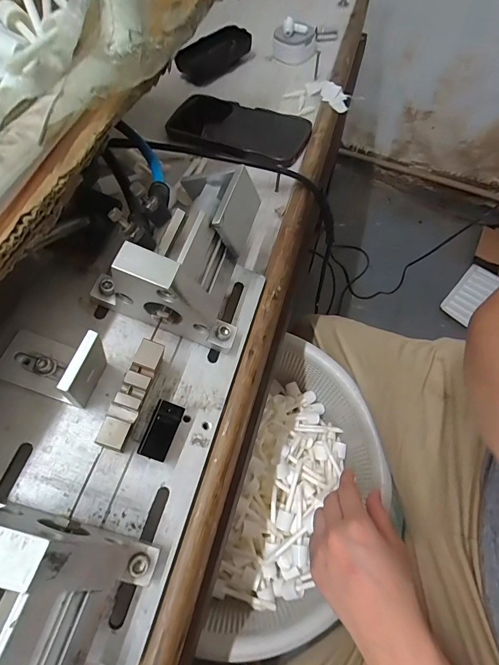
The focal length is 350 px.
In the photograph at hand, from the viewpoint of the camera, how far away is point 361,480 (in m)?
0.449

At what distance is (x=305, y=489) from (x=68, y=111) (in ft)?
1.478

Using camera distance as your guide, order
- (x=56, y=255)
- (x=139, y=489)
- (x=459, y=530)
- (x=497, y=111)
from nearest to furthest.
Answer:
1. (x=139, y=489)
2. (x=56, y=255)
3. (x=459, y=530)
4. (x=497, y=111)

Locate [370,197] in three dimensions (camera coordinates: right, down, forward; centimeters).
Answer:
(50.6, -56.5, 147.3)

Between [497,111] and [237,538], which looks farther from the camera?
[497,111]

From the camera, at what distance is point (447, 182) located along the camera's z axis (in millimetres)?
1278

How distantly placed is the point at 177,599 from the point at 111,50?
35.4cm

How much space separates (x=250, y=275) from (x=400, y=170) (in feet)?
4.394

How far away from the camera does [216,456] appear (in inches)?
10.03

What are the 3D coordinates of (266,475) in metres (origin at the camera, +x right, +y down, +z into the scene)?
(0.020, 0.174, 0.430)

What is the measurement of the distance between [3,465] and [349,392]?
14.71 inches

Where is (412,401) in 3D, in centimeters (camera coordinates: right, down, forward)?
(18.8, 8.0, 40.6)

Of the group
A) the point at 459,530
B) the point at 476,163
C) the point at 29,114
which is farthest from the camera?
the point at 476,163

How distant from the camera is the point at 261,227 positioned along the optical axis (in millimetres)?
360

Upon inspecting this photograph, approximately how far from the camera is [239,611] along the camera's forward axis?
1.331 feet

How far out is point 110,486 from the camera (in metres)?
0.227

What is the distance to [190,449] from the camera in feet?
0.815

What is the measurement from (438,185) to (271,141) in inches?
44.07

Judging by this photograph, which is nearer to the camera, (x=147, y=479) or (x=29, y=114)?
(x=29, y=114)

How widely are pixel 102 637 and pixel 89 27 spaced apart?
40.2cm

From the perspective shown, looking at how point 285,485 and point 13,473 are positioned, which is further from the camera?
point 285,485

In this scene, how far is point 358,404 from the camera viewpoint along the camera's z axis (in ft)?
1.491

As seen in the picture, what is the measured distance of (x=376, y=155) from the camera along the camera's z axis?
1.381m
